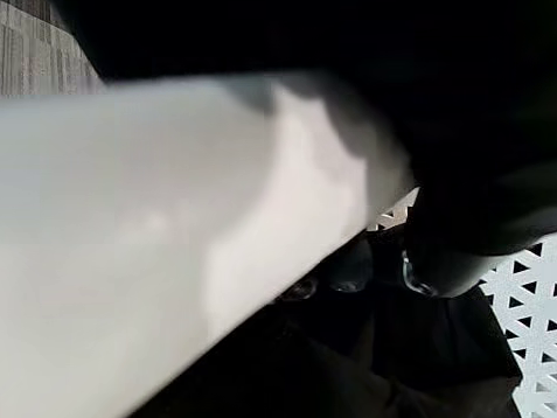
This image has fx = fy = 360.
**Camera distance of the surface at (x=359, y=211)? Use cm. Answer in JSON.**
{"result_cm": 8.4}

**Depth of the surface at (x=519, y=236) from the viewer? Use cm. Answer in JSON.**
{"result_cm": 7.4}

**Find the distance between the surface at (x=271, y=132) and the camera. Use cm. Answer in JSON.**
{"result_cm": 7.0}

